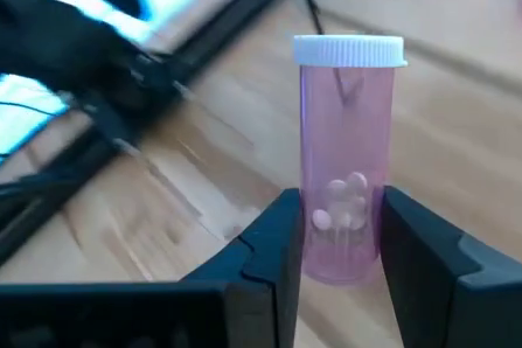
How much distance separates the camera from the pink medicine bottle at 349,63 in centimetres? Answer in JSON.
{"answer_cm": 8.7}
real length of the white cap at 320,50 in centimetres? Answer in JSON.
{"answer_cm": 2.6}
